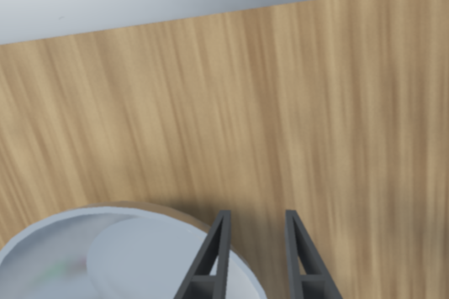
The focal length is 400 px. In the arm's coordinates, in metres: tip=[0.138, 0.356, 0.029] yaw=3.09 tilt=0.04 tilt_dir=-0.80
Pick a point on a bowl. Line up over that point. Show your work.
Bowl: at (112, 266)
Spot straight below the gripper: (262, 132)
Error right in the picture ≈ -0.083 m
Error up in the picture ≈ -0.079 m
Picture right, in the arm's axes = (cos(yaw), sin(yaw)) = (cos(3.09), sin(3.09)) = (-0.999, 0.052)
Picture up, in the arm's axes = (-sin(yaw), cos(yaw)) = (-0.052, -0.999)
Move = error right × picture right + error up × picture up = -0.083 × (-0.999, 0.052) + (-0.079) × (-0.052, -0.999) = (0.087, 0.075) m
New position = tip + move = (0.138, 0.356) + (0.087, 0.075) = (0.225, 0.431) m
Distance to move = √(0.087² + 0.075²) = 0.115 m
Lined up to begin with (within 0.02 m)? 0.115 ≥ 0.02, so no
